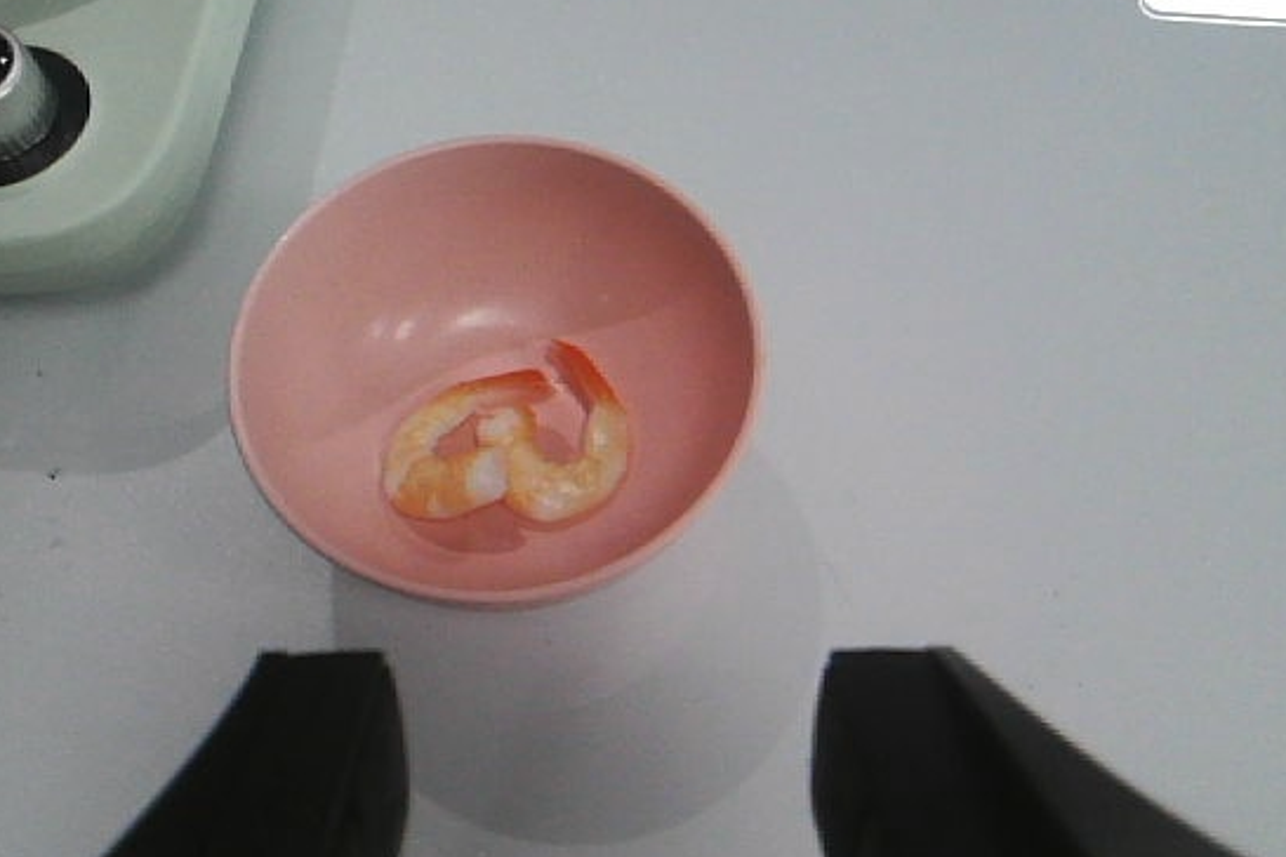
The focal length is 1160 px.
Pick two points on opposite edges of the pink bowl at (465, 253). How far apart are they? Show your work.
Physical size ≈ 13.2 cm
Edges: (231, 371), (759, 371)
Apparent size = 759 - 231 = 528 px
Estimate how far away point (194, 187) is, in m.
0.348
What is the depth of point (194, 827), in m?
0.087
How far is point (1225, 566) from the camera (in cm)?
32.7
